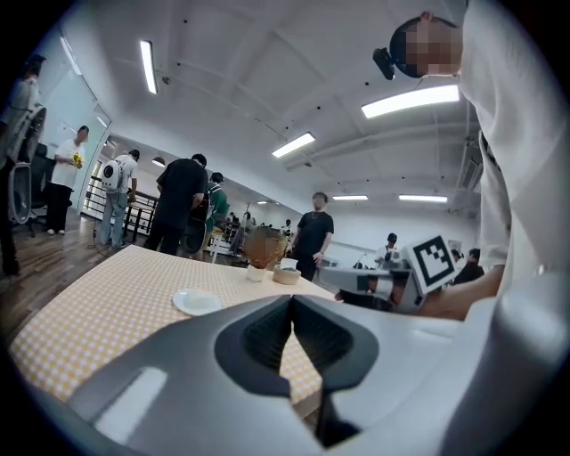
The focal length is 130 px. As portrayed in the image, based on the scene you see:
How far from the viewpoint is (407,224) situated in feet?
12.274

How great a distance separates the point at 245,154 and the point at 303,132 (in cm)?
175.5

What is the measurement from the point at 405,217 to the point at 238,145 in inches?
232.41

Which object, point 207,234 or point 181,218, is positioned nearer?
point 181,218

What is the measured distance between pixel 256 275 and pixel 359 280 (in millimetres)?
639

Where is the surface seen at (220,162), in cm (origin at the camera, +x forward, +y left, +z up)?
(317.1, 180.0, 176.1)

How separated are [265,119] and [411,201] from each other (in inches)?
197.33

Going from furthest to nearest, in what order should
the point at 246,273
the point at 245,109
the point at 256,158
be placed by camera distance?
1. the point at 256,158
2. the point at 245,109
3. the point at 246,273

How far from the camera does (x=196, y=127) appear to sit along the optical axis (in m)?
2.552

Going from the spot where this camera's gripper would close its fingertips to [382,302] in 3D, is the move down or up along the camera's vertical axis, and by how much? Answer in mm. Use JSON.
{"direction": "down", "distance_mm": 54}

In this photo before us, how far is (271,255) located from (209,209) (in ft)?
4.342

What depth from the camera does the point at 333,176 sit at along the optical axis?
4120 mm

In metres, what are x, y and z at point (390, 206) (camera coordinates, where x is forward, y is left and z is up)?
(4.250, -3.819, 0.817)

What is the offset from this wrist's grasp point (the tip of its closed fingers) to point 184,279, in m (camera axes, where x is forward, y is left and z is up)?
(0.345, 0.432, -0.158)

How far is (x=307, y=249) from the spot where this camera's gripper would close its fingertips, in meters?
1.845

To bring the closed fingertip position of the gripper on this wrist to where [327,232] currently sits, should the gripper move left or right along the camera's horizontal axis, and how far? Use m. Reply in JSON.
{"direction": "right", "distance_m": 0.566}

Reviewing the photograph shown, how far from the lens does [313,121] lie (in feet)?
8.112

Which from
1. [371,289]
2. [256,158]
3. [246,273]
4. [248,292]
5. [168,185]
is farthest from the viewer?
[256,158]

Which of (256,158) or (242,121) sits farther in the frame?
(256,158)

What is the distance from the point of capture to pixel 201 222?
5.062 feet

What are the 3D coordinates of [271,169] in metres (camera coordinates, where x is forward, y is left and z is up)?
(4.128, 0.534, 1.898)

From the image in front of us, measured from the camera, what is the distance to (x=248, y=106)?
7.917 feet

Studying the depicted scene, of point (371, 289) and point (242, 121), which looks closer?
point (371, 289)

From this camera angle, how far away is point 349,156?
3046 millimetres

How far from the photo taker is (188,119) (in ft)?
7.745

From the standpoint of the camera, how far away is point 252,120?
282.1 centimetres

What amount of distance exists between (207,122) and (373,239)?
6400 mm
